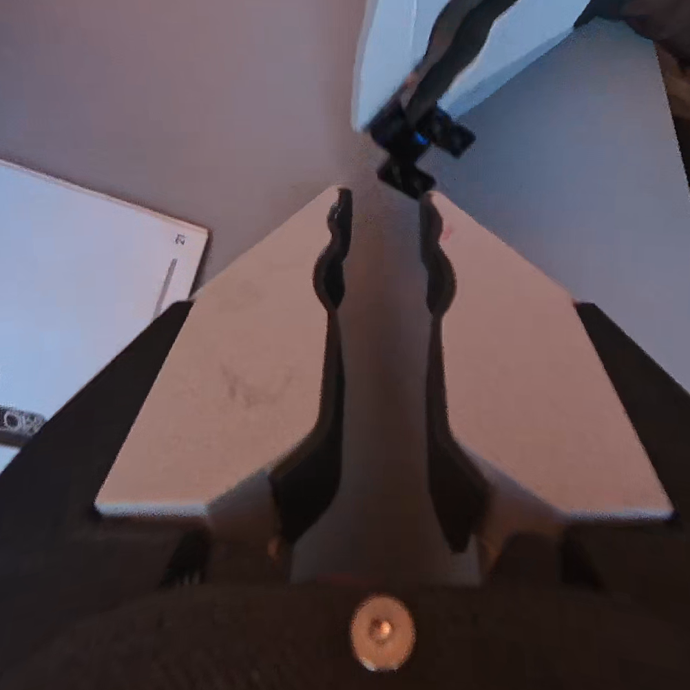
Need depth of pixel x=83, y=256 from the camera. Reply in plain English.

Pixel x=83, y=256 has a depth from the camera of 14.6 centimetres.

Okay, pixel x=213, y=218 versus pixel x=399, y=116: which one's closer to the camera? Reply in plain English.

Of pixel x=213, y=218 and pixel x=399, y=116, the camera is closer to pixel x=399, y=116.

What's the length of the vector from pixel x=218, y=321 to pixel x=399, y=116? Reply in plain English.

The actual distance between pixel x=218, y=321 and pixel x=399, y=116 is close to 8.5 centimetres.

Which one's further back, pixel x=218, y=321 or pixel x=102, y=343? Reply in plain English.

Of pixel x=218, y=321 and pixel x=102, y=343, the one sitting further away is pixel x=102, y=343.

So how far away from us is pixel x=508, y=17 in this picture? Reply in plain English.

The photo places pixel x=508, y=17 at a depth of 13.4 centimetres.

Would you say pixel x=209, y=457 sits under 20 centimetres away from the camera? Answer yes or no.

yes

